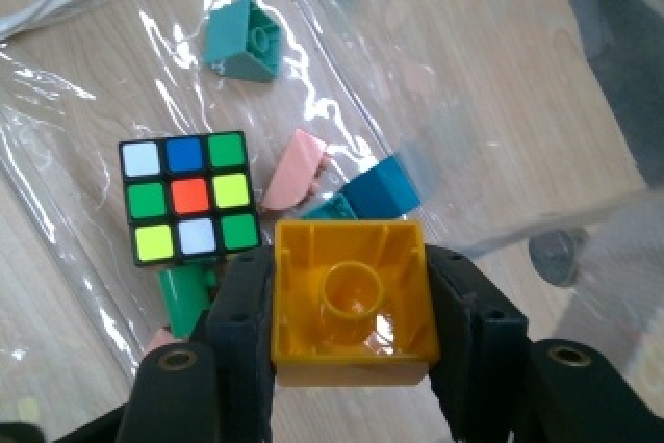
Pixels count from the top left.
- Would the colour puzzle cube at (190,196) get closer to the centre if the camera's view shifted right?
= no
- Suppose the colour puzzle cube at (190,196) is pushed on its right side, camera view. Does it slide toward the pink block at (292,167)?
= no
